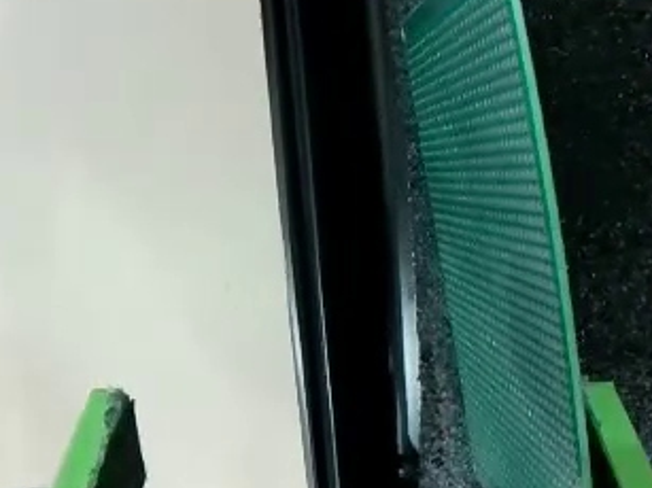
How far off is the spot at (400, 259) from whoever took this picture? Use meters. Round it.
Approx. 0.20 m
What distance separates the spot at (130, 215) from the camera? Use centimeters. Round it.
Approx. 29 cm
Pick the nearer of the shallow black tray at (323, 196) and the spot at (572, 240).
The spot at (572, 240)
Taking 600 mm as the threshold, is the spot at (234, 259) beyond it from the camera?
No
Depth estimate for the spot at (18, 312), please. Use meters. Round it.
Approx. 0.38 m
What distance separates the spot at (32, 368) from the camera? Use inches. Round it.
Approx. 15 in
